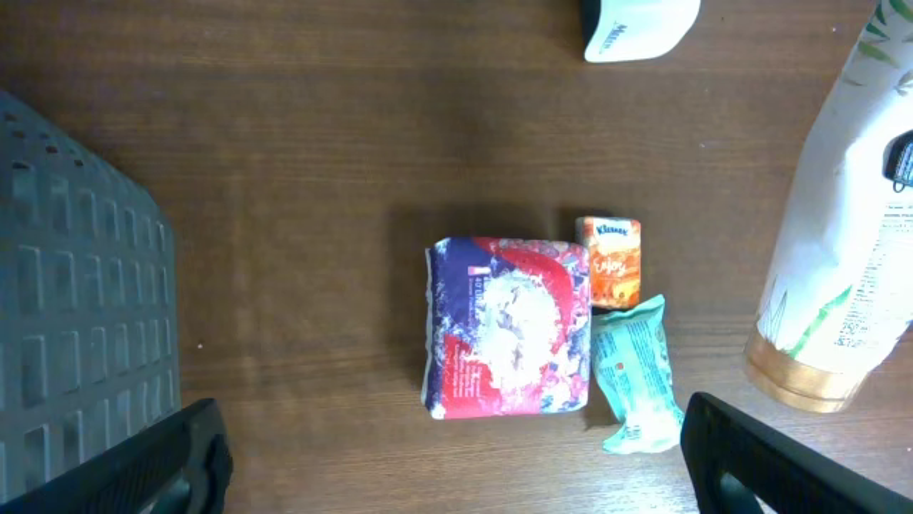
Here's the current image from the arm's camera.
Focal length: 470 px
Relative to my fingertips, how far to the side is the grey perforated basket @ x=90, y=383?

187 millimetres left

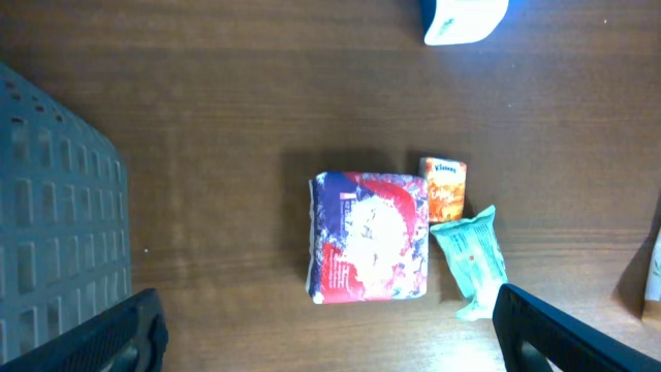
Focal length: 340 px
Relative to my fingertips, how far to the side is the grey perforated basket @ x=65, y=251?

189 millimetres left

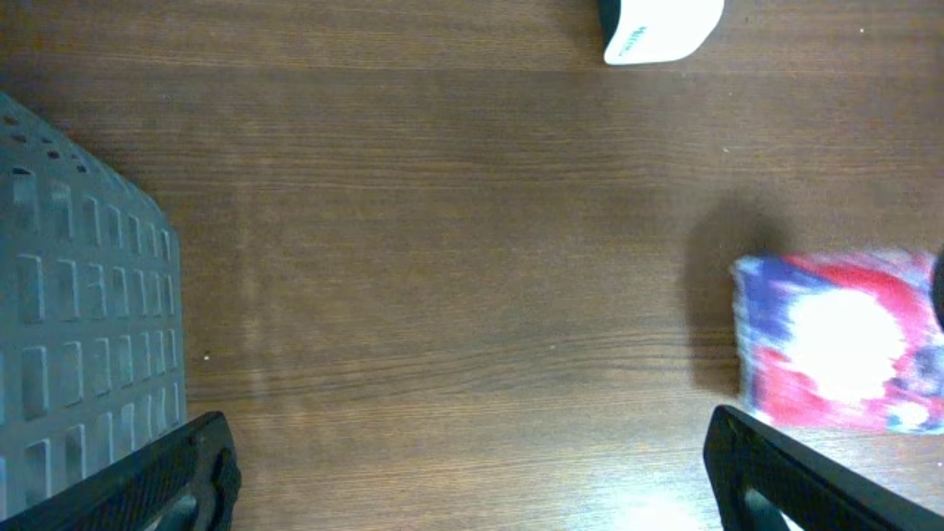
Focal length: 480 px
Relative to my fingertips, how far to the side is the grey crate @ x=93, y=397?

183 millimetres left

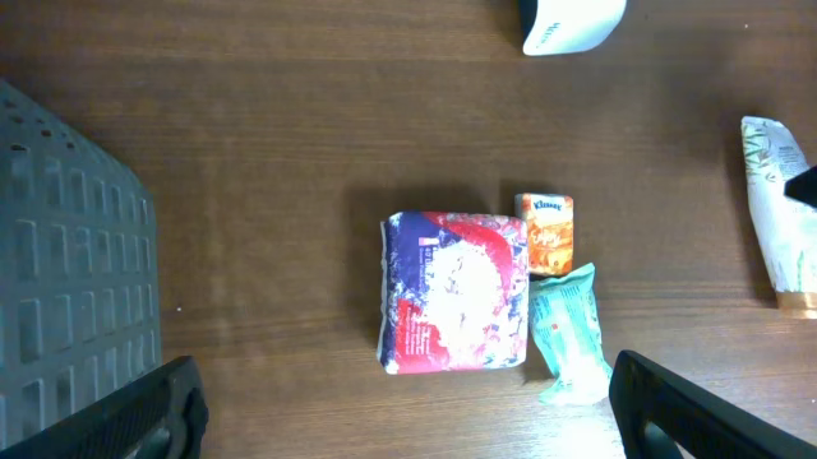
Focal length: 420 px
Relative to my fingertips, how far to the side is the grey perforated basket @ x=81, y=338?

187 millimetres left

